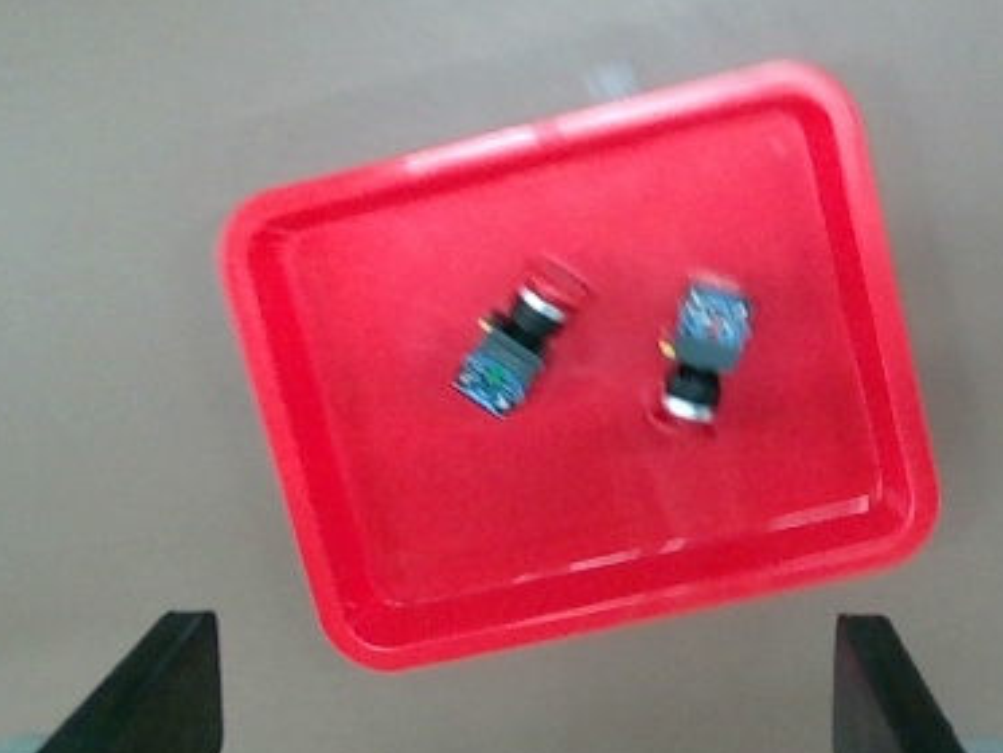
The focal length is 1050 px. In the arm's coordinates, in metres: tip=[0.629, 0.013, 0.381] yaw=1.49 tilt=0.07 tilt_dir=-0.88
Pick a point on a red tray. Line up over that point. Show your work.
Red tray: pixel (461, 533)
Going straight down, the gripper lands at: (618, 257)
Gap right in the image ~ -0.089 m
Gap up in the image ~ -0.152 m
Image right, in the arm's axes = (cos(yaw), sin(yaw)) = (cos(1.49), sin(1.49)) = (0.081, 0.997)
Image up, in the arm's axes = (-sin(yaw), cos(yaw)) = (-0.997, 0.081)
Move = gap right * image right + gap up * image up = -0.089 * (0.081, 0.997) + (-0.152) * (-0.997, 0.081) = (0.144, -0.101) m
Target = tip + move = (0.629, 0.013) + (0.144, -0.101) = (0.773, -0.088) m
Distance to move = sqrt(0.144**2 + (-0.101)**2) = 0.176 m
Lined up before moving (within 0.02 m)? 0.176 >= 0.02, so no
